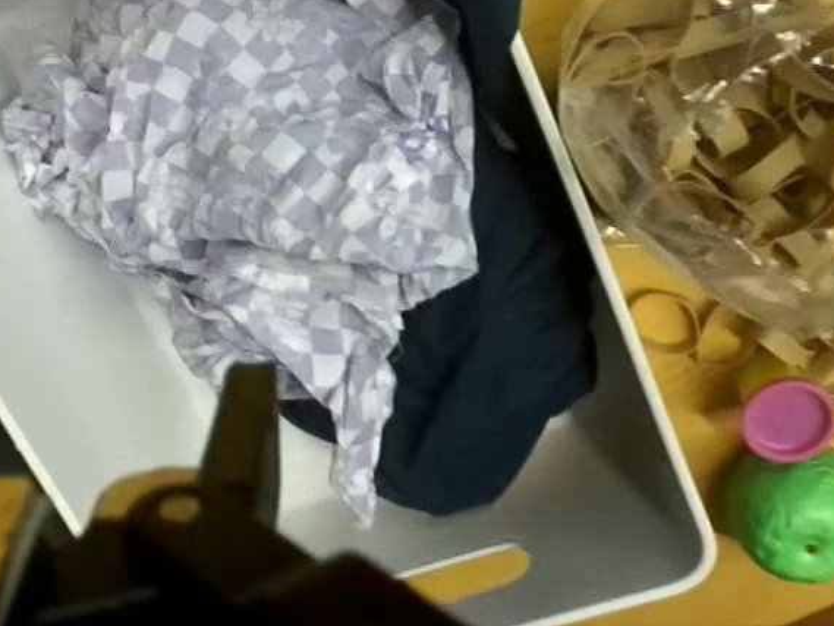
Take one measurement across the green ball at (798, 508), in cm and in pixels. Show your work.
Actual span ≈ 6.5 cm
Edges: (797, 463), (801, 580)
Span in the image = √((801 − 797)² + (580 − 463)²) = 117 px
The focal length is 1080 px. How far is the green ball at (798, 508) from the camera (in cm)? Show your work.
Distance from the camera = focal length × actual span / span in the image = 1080 × 6.5 / 117 = 60.0 cm
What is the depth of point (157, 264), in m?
0.515
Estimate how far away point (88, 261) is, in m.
0.615
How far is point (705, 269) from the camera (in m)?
0.443
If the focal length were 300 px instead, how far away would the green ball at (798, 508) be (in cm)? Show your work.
Distance from the camera = focal length × actual span / span in the image = 300 × 6.5 / 117 = 16.7 cm
